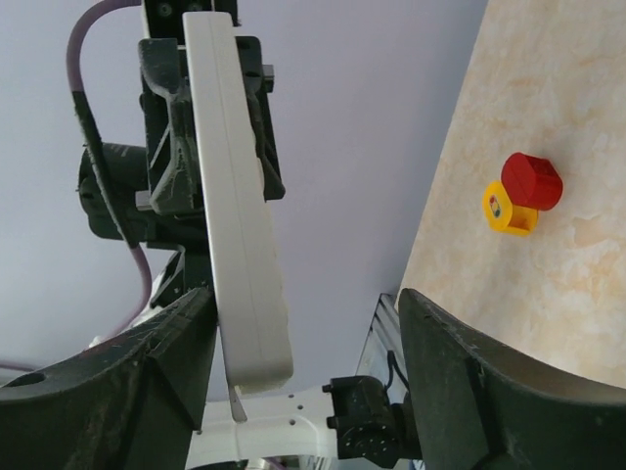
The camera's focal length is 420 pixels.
> The spot at pixel [341, 447] is it farther from camera than the spot at pixel [122, 325]? Write 1 for yes and 0 for no.
0
> Please report the distance between the lens and the spot at pixel [584, 195]. Round it.
37 cm
> Please estimate how far the spot at pixel [341, 447] lies from the spot at pixel [584, 195]. Round it.
35 cm
